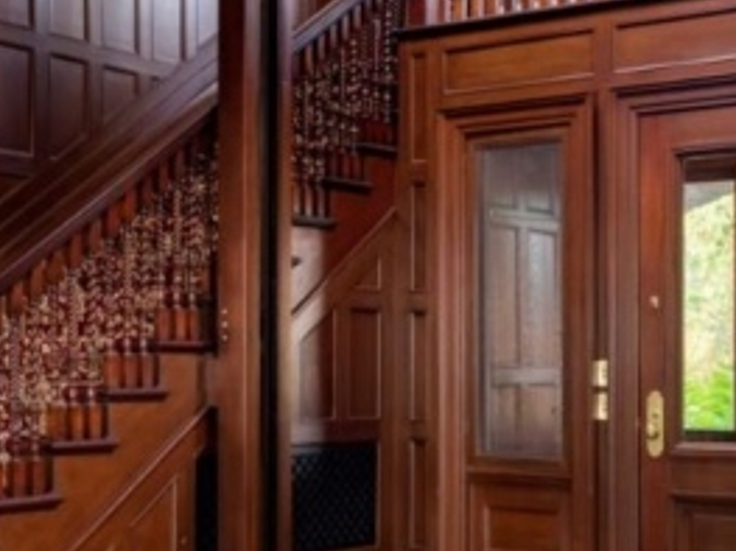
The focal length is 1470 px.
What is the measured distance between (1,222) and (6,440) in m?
1.71

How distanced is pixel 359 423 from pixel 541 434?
0.83 metres

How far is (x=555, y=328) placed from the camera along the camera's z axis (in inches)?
250

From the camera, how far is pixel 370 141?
6.71 m

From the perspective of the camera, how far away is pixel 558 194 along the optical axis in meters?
6.38

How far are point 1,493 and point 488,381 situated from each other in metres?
2.26

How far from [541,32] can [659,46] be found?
23.0 inches

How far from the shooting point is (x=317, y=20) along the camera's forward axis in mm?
6480

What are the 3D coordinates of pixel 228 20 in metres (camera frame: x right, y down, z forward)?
(-0.54, -0.99, 5.80)

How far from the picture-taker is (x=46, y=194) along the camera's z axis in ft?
22.5

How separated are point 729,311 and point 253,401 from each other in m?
1.94

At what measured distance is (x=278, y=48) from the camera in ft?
19.3

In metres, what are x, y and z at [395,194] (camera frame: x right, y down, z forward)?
(0.13, -0.37, 6.77)

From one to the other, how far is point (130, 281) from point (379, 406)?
4.74 feet

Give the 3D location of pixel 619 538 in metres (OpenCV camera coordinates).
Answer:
(1.05, 1.10, 6.03)

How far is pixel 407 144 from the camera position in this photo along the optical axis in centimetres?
677

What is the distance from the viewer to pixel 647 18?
19.9ft

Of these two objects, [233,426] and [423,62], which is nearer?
[233,426]

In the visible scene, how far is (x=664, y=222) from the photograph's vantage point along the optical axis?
19.8 feet
